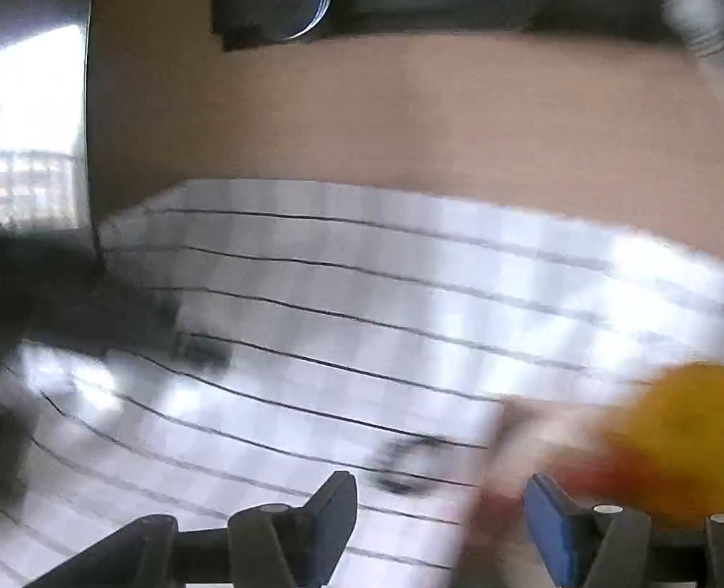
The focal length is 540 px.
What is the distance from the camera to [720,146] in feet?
0.942

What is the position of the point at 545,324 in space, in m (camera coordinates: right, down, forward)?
(0.125, 0.020, 0.354)

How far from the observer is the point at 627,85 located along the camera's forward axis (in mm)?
302

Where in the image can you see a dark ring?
[406, 463]

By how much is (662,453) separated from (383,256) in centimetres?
24.6

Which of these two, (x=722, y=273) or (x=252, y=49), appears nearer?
(x=722, y=273)

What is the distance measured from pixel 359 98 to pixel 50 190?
0.766 feet

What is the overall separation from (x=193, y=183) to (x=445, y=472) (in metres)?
0.316

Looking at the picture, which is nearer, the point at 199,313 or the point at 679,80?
the point at 679,80

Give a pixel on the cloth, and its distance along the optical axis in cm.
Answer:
(431, 276), 38.4 cm

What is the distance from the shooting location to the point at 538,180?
0.343m

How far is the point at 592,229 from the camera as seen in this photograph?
32.4cm

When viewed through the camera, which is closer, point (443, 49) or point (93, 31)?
point (443, 49)

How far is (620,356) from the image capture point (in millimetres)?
329

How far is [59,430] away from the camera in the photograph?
15.38 inches

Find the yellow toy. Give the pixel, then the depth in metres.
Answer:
[712,441], 0.195 metres

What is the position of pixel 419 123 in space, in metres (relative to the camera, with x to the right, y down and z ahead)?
(0.038, -0.121, 0.365)

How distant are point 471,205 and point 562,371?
13.1cm

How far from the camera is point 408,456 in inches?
14.66

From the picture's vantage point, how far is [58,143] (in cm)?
32.9
